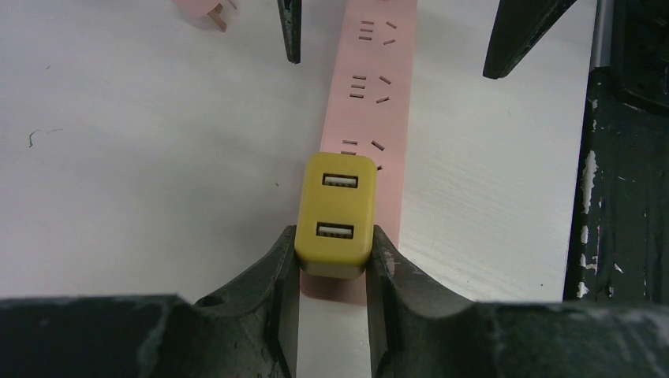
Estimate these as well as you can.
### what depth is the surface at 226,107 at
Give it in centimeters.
20.5 cm.

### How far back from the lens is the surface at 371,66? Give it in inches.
7.6 in.

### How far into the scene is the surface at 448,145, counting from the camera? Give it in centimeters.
21.4 cm.

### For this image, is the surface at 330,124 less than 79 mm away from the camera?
No.

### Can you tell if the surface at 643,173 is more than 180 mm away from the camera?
Yes.

